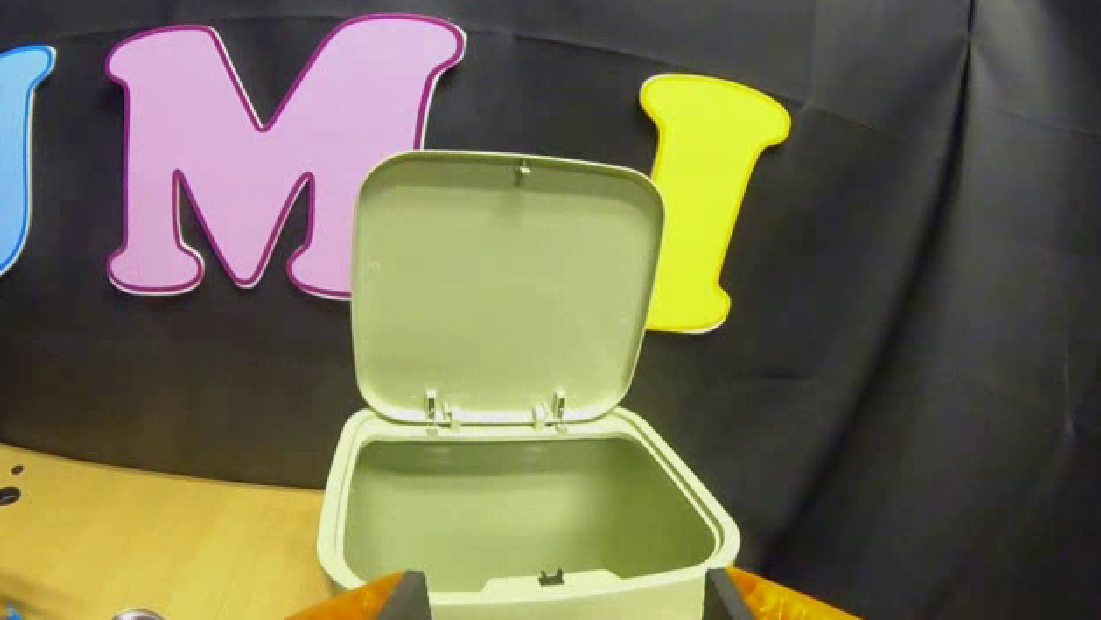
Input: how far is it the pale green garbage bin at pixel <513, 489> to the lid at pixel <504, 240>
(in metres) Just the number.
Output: 0.218
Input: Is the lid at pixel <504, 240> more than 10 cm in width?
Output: Yes
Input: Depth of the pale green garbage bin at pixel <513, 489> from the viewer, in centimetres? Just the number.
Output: 42.0
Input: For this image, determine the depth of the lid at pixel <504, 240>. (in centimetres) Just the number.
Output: 32.6
